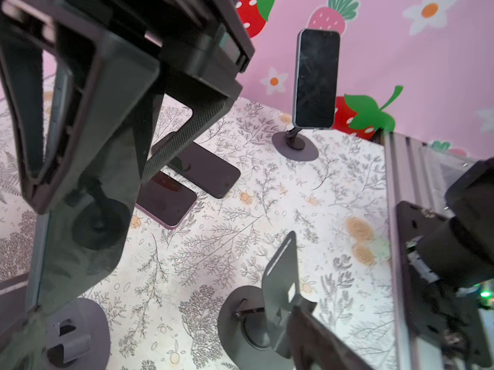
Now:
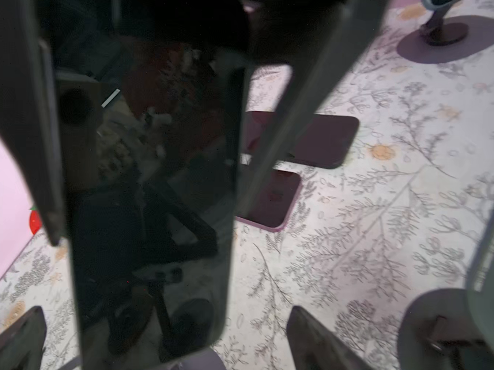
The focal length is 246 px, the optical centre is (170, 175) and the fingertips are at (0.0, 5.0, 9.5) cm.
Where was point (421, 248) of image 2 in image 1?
[247, 261]
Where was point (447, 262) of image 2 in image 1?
[255, 272]
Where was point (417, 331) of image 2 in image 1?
[231, 306]
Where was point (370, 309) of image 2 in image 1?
[212, 291]
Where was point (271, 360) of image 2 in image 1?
[143, 316]
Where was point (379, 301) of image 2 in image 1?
[217, 287]
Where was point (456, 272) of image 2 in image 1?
[257, 278]
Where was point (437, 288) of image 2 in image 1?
[247, 285]
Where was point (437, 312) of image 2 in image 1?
[243, 297]
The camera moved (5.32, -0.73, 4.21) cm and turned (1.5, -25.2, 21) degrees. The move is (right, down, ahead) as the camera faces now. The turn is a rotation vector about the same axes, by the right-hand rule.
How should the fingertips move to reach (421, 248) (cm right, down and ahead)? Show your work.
Match in image 1: (247, 261)
Lens distortion: small, but non-square pixels can throw off triangulation
Estimated depth ≈ 18.1 cm
Right of the camera ≈ 18.6 cm
Down from the camera ≈ 5.1 cm
Offset = (right, down, depth) - fingertips = (18.6, 5.1, 18.1) - (0.0, 5.0, 9.5) = (18.6, 0.1, 8.6) cm
If I closed now, would that point be between the fingertips? no
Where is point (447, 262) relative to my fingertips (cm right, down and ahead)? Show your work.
Match in image 1: (255, 272)
Lens distortion: small, but non-square pixels can throw off triangulation
Estimated depth ≈ 17.0 cm
Right of the camera ≈ 19.3 cm
Down from the camera ≈ 5.7 cm
Offset = (right, down, depth) - fingertips = (19.3, 5.7, 17.0) - (0.0, 5.0, 9.5) = (19.3, 0.7, 7.5) cm
If I closed now, would that point be between the fingertips? no
